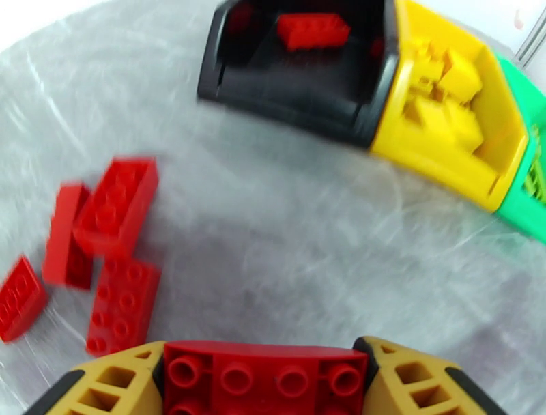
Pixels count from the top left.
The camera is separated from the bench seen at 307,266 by 0.172 meters.
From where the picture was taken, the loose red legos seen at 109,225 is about 0.135 meters away.
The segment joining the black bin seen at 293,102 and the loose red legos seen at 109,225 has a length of 0.131 meters.
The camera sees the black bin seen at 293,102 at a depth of 0.171 meters.
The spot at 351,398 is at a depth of 0.066 meters.
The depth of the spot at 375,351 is 0.076 meters.
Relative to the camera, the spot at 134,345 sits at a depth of 0.132 meters.
